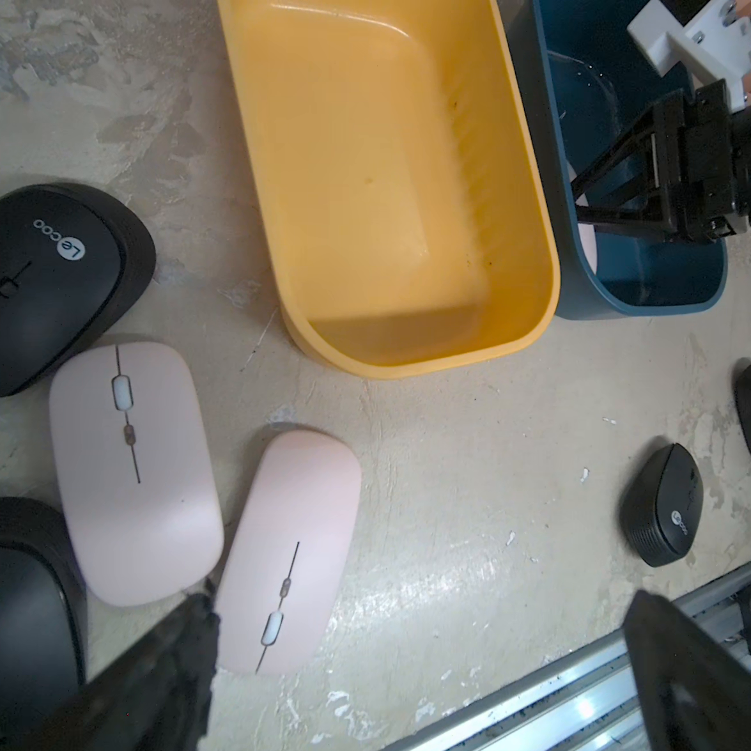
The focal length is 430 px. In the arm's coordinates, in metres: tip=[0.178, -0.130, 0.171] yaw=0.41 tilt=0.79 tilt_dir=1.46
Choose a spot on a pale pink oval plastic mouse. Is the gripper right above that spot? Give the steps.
Pale pink oval plastic mouse: pixel (278, 587)
Going straight down, the gripper lands at: (308, 530)
Offset right in the picture ≈ -0.013 m
Offset up in the picture ≈ -0.024 m
Picture right, in the arm's axes = (cos(yaw), sin(yaw)) = (cos(0.41), sin(0.41)) = (0.917, 0.399)
Picture up, in the arm's axes = (-sin(yaw), cos(yaw)) = (-0.399, 0.917)
Move = offset right × picture right + offset up × picture up = -0.013 × (0.917, 0.399) + (-0.024) × (-0.399, 0.917) = (-0.002, -0.027) m
New position = tip + move = (0.178, -0.130) + (-0.002, -0.027) = (0.176, -0.157) m
Length of the move = √((-0.002)² + (-0.027)²) = 0.027 m
Lined up (within 0.02 m)? 0.027 ≥ 0.02, so no
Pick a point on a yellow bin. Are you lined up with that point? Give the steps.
Yellow bin: pixel (397, 182)
Going straight down, the gripper lands at: (308, 530)
Offset right in the picture ≈ 0.047 m
Offset up in the picture ≈ 0.202 m
Picture right, in the arm's axes = (cos(yaw), sin(yaw)) = (cos(0.41), sin(0.41)) = (0.917, 0.399)
Picture up, in the arm's axes = (-sin(yaw), cos(yaw)) = (-0.399, 0.917)
Move = offset right × picture right + offset up × picture up = 0.047 × (0.917, 0.399) + 0.202 × (-0.399, 0.917) = (-0.037, 0.204) m
New position = tip + move = (0.178, -0.130) + (-0.037, 0.204) = (0.141, 0.074) m
Length of the move = √((-0.037)² + 0.204²) = 0.207 m
Lined up (within 0.02 m)? 0.207 ≥ 0.02, so no
